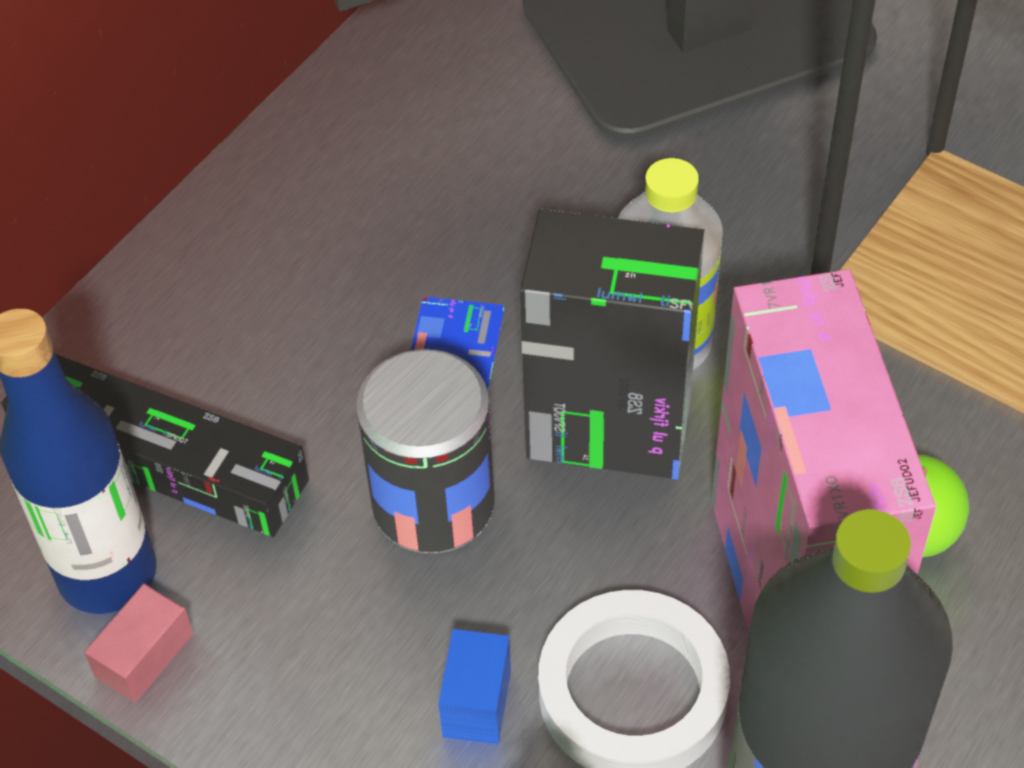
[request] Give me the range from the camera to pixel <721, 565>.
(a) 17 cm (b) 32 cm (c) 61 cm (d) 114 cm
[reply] (d) 114 cm
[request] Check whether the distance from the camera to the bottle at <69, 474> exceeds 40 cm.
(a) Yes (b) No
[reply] (a) Yes
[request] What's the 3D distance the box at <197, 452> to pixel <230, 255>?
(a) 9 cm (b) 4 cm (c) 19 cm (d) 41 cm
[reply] (c) 19 cm
